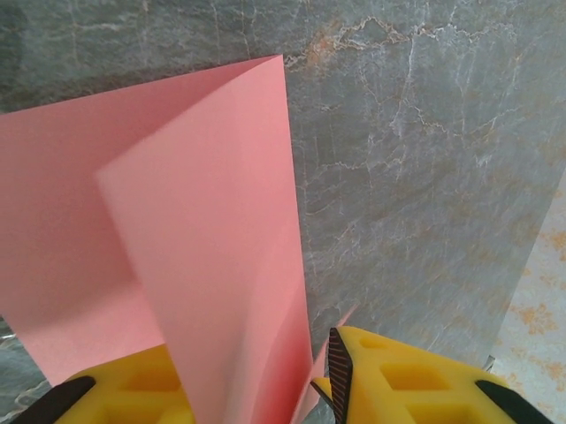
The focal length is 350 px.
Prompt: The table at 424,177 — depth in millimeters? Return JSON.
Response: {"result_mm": 211}

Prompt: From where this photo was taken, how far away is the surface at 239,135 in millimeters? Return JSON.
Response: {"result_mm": 109}

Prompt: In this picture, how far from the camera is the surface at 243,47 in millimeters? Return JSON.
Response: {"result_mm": 104}

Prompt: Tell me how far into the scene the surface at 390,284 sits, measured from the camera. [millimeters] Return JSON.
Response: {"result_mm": 228}

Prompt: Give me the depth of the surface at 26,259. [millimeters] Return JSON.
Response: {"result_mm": 84}

